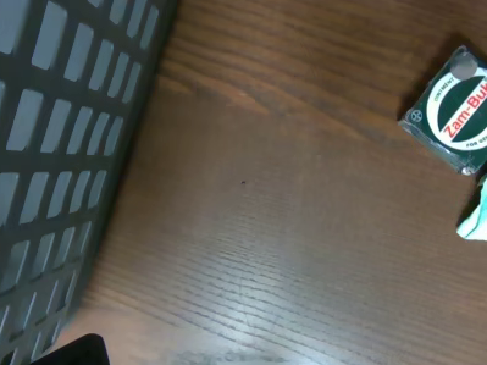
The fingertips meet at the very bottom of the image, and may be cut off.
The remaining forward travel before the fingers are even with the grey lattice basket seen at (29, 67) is 9.4 centimetres.
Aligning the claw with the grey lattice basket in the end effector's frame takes 10.4 centimetres left and 5.8 centimetres up.
